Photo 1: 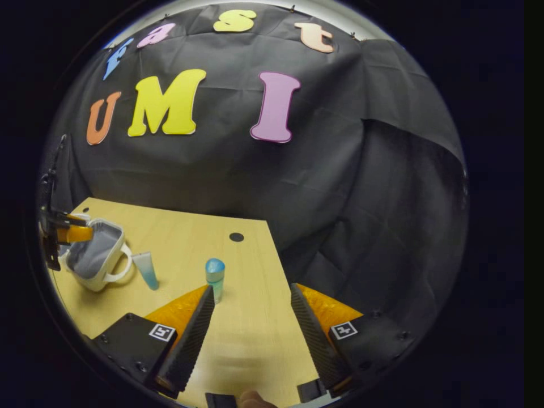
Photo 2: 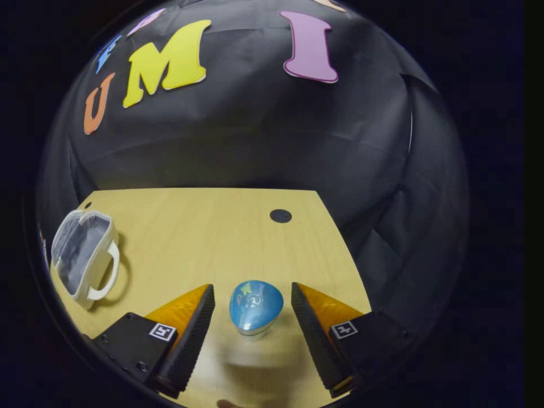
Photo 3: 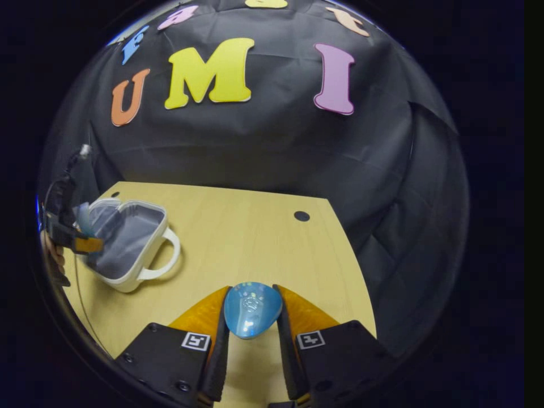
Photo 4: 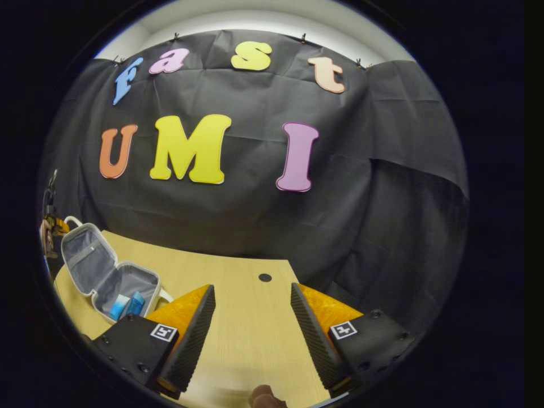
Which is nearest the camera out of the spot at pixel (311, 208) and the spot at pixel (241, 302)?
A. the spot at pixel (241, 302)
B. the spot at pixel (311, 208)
A
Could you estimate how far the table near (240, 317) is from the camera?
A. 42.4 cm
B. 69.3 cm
A
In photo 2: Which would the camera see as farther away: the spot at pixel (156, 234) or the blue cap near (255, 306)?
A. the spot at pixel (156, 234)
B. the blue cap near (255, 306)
A
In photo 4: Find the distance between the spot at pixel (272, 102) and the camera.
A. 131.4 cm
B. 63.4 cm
B
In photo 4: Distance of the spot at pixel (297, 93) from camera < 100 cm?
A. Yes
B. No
A
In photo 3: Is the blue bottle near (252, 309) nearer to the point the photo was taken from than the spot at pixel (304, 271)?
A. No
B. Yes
B
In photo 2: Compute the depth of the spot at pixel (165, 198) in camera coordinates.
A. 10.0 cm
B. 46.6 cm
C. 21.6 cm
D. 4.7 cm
B
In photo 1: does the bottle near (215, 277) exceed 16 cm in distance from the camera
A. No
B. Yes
B
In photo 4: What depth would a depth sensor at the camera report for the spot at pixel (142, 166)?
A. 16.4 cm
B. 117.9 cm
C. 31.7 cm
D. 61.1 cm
D
